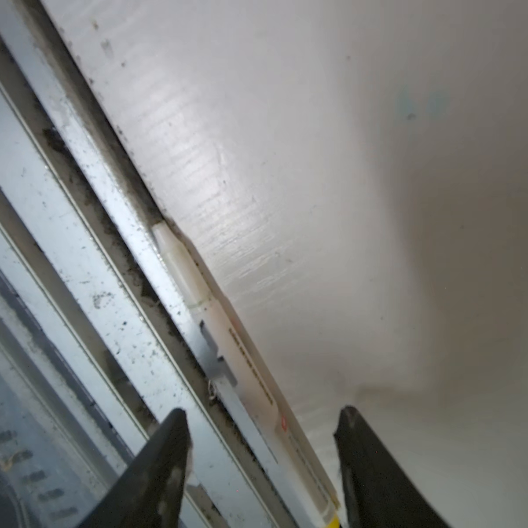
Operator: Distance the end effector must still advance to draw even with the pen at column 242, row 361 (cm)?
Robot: approximately 1.3 cm
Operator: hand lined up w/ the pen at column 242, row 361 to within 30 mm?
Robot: yes
